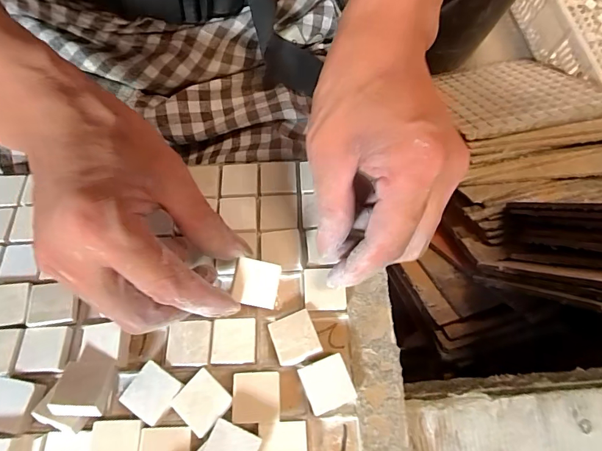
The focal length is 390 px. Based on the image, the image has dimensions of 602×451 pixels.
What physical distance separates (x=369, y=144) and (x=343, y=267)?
0.066 m

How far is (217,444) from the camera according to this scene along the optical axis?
19.3 centimetres

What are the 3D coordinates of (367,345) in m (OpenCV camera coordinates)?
(0.039, 0.071, 0.232)

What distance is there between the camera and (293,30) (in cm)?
29.9

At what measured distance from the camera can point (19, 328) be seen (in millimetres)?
234

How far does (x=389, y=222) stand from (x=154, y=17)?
21.3 centimetres

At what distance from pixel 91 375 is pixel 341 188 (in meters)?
0.169

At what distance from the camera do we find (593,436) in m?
0.220

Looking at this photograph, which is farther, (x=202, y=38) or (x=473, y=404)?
(x=202, y=38)

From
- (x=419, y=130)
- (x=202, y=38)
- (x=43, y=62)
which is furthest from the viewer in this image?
(x=202, y=38)

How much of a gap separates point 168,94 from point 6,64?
0.132 m

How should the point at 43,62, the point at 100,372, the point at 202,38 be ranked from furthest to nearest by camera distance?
the point at 202,38, the point at 100,372, the point at 43,62

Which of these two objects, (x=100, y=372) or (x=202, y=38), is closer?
(x=100, y=372)

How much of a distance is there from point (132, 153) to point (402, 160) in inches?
4.85

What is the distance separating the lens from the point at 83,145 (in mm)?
176

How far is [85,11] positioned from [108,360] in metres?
0.225

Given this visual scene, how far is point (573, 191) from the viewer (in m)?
0.685

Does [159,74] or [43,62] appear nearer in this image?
[43,62]

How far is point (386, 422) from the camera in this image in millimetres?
214

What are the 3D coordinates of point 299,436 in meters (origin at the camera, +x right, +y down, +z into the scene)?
(-0.001, 0.111, 0.206)

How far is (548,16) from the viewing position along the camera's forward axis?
0.923 m

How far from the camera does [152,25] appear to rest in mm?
270

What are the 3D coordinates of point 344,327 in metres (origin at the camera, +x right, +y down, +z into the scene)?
(0.027, 0.063, 0.240)
